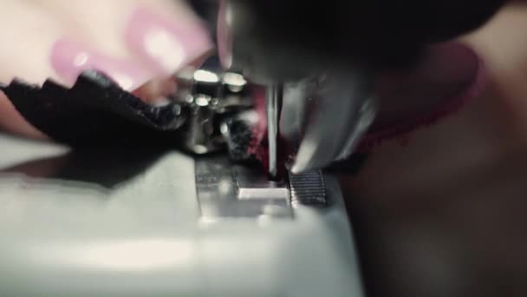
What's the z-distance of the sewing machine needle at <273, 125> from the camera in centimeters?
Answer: approximately 12.8 centimeters
